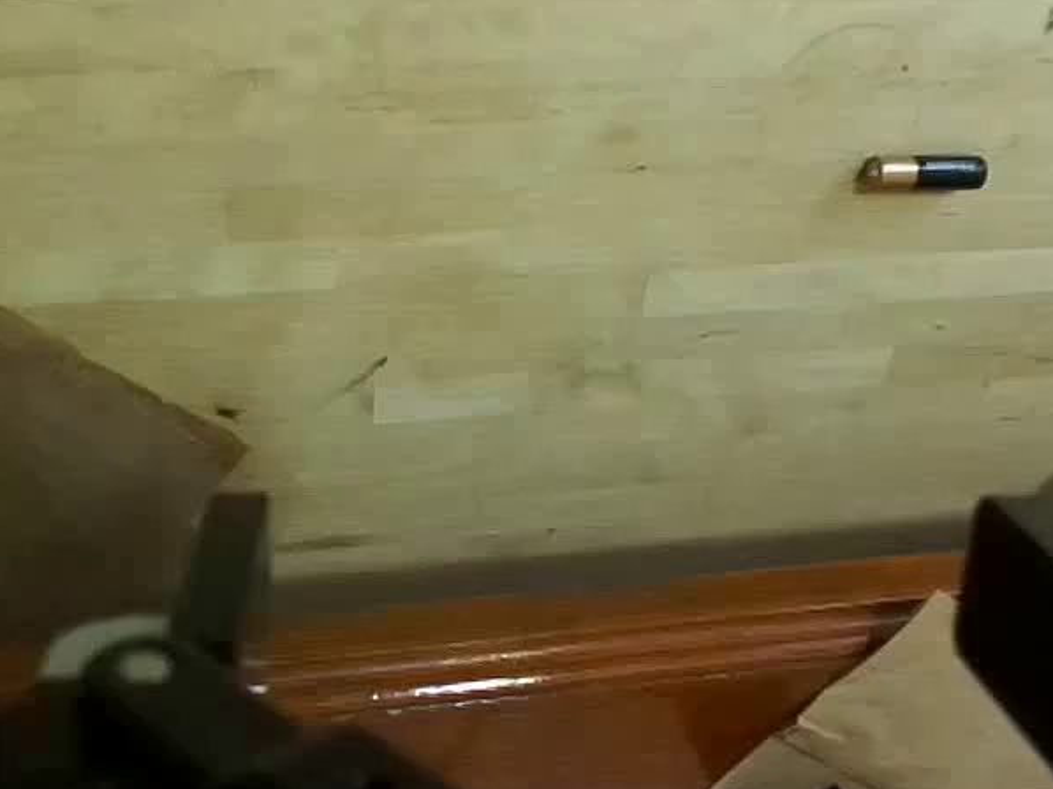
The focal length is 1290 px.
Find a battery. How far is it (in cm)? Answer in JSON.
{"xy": [923, 173], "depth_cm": 53.2}
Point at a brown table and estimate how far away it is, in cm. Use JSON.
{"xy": [534, 700], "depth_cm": 47.2}
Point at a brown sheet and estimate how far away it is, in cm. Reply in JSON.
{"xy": [9, 472], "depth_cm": 52.4}
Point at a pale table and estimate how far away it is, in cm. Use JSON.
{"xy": [463, 118], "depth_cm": 49.0}
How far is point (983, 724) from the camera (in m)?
0.46
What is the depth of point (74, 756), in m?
0.11
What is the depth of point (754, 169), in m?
0.53
